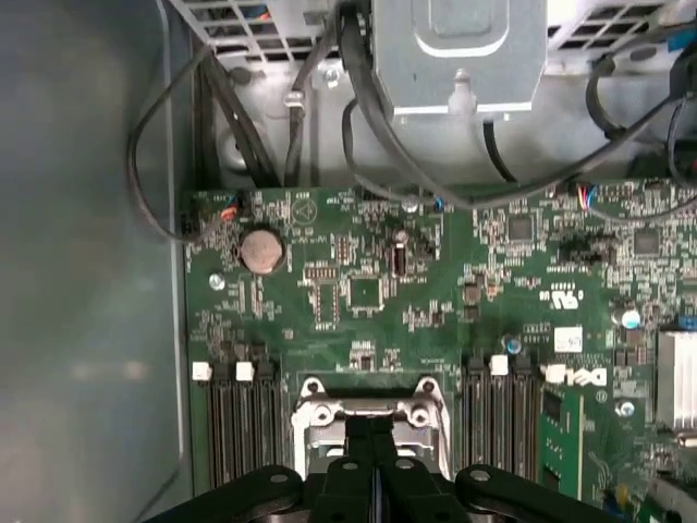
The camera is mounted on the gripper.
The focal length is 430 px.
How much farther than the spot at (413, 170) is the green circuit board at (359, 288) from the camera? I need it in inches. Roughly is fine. 2 inches.
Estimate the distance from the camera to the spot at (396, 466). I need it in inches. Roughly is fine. 4 inches.
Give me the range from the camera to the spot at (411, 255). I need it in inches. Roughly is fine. 8 inches.
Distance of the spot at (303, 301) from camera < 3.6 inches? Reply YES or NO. NO.
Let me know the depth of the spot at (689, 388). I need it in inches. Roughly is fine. 8 inches.
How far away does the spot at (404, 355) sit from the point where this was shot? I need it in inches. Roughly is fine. 8 inches.
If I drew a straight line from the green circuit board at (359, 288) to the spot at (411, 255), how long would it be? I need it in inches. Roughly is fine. 1 inch.
